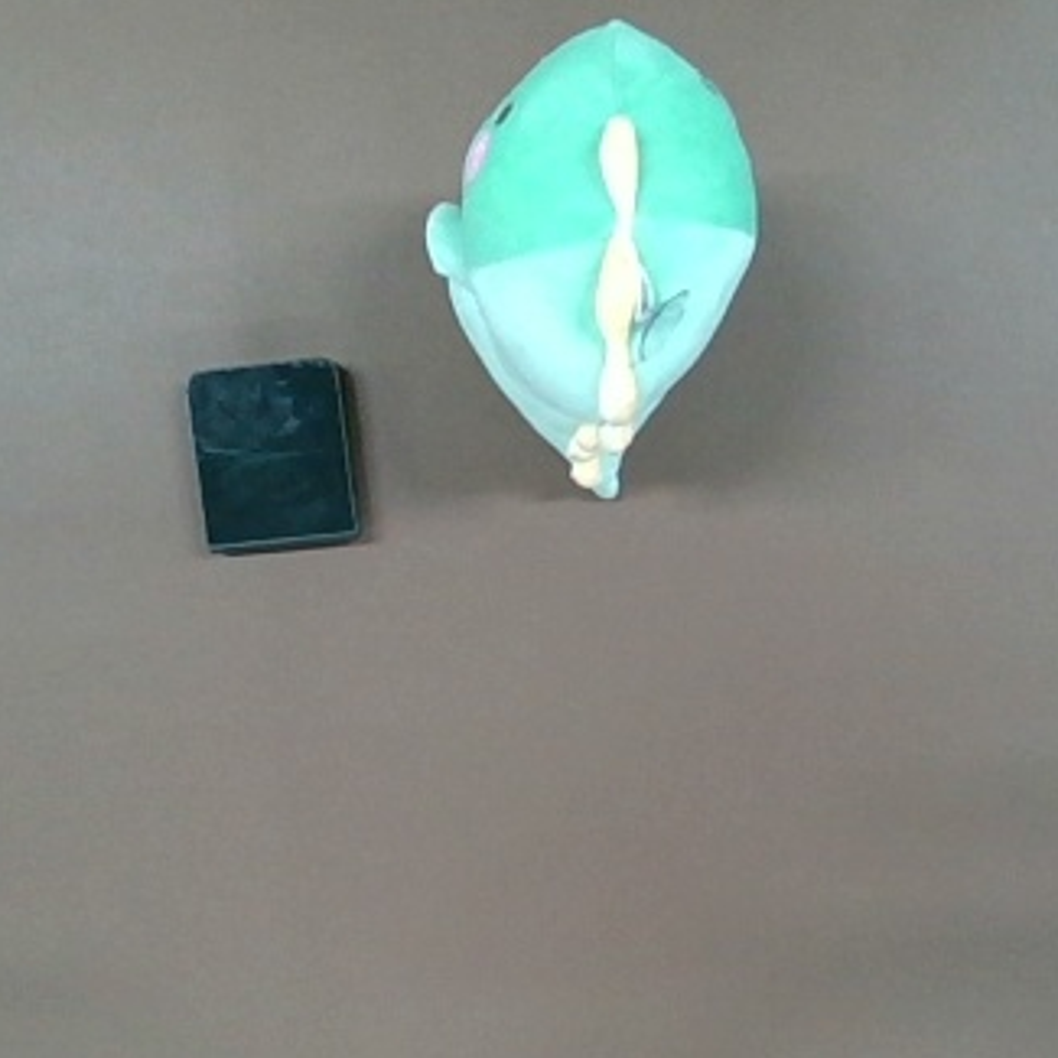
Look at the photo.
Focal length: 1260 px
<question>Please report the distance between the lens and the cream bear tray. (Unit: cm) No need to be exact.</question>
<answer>I can't see the cream bear tray here.</answer>
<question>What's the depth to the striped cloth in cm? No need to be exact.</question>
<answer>I can't find the striped cloth in this picture.</answer>
